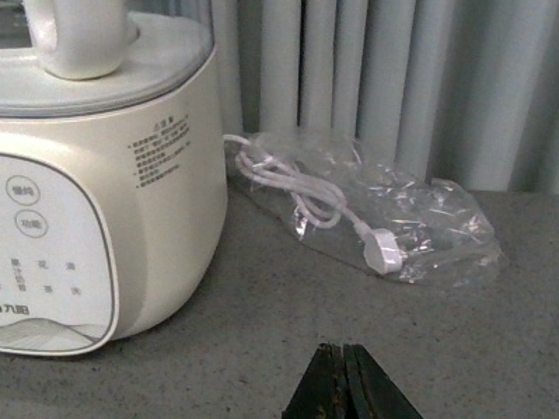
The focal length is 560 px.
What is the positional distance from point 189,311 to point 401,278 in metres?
0.158

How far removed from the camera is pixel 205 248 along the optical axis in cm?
37.4

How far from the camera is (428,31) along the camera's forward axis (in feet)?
1.585

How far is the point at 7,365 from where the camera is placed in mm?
345

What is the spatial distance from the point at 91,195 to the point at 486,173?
428 millimetres

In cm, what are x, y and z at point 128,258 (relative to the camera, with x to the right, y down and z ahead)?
(-8.0, 2.6, 29.7)

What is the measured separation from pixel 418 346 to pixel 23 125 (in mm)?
270

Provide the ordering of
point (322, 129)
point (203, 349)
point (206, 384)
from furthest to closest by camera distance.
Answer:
point (322, 129) → point (203, 349) → point (206, 384)

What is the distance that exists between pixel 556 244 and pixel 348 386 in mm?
458

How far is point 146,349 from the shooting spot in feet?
1.176

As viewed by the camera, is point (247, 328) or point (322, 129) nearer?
point (247, 328)

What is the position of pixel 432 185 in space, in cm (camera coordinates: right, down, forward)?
(12.6, -1.9, 46.1)

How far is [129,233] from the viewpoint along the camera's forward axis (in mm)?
293

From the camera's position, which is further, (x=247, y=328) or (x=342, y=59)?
(x=342, y=59)

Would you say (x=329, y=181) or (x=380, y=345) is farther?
(x=329, y=181)

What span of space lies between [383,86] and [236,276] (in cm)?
22.7

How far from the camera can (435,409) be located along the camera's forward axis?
32.2 cm

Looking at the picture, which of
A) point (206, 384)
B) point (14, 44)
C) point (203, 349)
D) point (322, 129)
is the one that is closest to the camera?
point (14, 44)

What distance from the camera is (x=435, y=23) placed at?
47.8 cm

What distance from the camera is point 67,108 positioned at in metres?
0.258

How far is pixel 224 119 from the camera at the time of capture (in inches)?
21.85

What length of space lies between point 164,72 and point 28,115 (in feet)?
0.237

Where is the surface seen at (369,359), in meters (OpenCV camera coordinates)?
(0.015, 0.025, 0.091)
